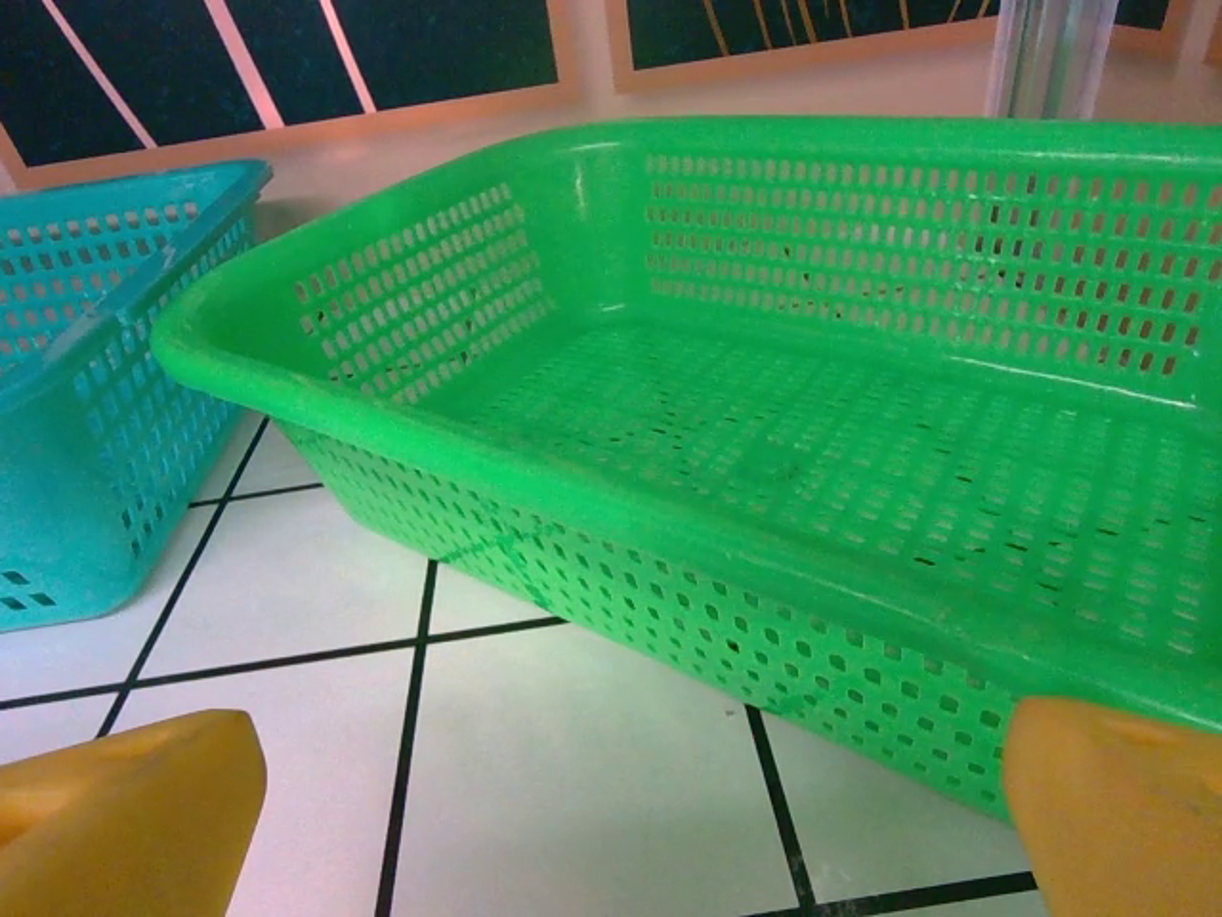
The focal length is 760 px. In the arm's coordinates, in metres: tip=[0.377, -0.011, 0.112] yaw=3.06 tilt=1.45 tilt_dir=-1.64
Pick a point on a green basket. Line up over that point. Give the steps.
Green basket: pixel (764, 440)
Spot straight below the gripper: below the image
Gap right in the image ≈ 0.051 m
Gap up in the image ≈ 0.204 m
Image right, in the arm's axes = (cos(yaw), sin(yaw)) = (cos(3.06), sin(3.06)) = (-0.997, 0.082)
Image up, in the arm's axes = (-sin(yaw), cos(yaw)) = (-0.082, -0.997)
Move = gap right × image right + gap up × image up = 0.051 × (-0.997, 0.082) + 0.204 × (-0.082, -0.997) = (-0.068, -0.199) m
New position = tip + move = (0.377, -0.011) + (-0.068, -0.199) = (0.309, -0.210) m
Length of the move = √((-0.068)² + (-0.199)²) = 0.210 m
Lined up to begin with (within 0.02 m)? 0.210 ≥ 0.02, so no
